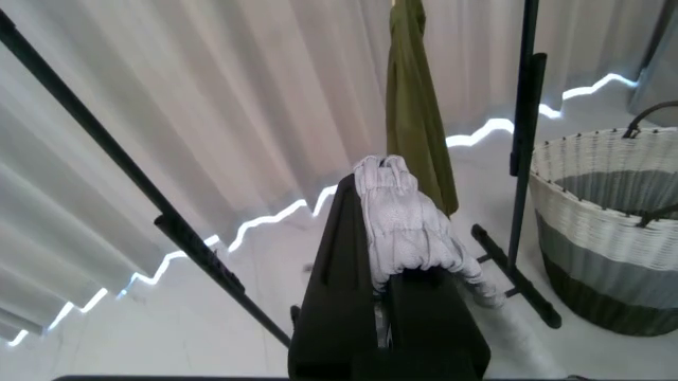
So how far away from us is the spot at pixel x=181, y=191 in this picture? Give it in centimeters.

132.1 centimeters.

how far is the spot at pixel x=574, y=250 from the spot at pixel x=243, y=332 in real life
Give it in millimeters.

1068 millimeters.

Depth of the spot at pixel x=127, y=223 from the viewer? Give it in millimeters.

1406 millimeters.

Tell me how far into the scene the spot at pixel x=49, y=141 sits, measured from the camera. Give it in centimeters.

111.0 centimeters.

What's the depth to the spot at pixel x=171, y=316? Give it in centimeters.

137.9 centimeters.

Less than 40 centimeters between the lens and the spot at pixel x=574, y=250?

Nope.

